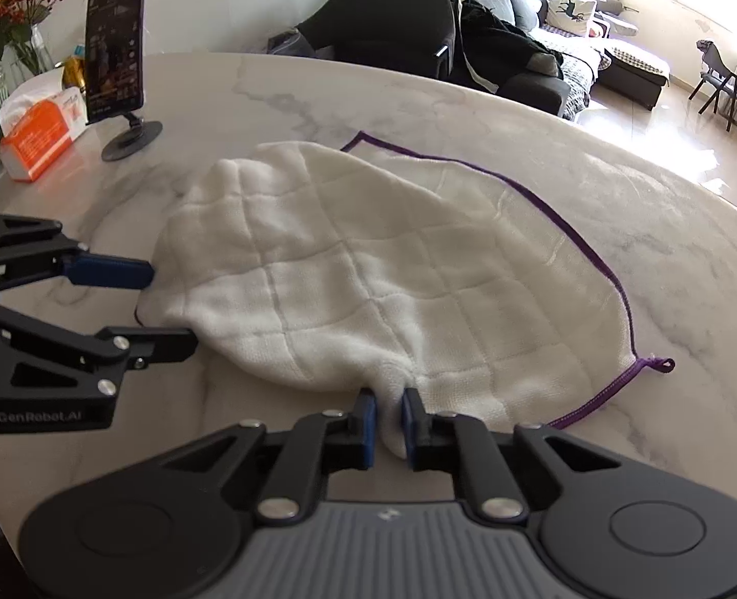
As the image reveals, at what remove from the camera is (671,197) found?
27.6 centimetres

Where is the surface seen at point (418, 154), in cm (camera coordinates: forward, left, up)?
(29.9, -4.0, 12.0)

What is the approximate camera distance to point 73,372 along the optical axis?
104 mm

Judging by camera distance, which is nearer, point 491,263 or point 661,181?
point 491,263

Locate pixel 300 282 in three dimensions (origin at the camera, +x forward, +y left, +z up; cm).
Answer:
(20.6, 3.7, 1.0)

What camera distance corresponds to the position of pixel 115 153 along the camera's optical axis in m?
0.345

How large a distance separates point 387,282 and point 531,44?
3.745ft

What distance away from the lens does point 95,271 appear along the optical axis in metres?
0.170

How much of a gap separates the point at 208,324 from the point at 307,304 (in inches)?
2.11

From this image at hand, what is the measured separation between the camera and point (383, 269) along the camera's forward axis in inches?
8.52

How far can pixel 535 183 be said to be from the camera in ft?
0.920

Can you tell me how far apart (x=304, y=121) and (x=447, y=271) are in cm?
23.3

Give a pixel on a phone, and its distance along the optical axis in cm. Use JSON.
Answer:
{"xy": [114, 80], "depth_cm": 28.2}

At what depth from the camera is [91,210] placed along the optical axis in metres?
0.288

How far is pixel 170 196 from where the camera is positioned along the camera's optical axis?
11.28 inches

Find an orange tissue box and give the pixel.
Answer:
(38, 139)

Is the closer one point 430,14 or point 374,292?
point 374,292

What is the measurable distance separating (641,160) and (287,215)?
0.365 meters

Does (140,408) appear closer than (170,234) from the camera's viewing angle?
Yes
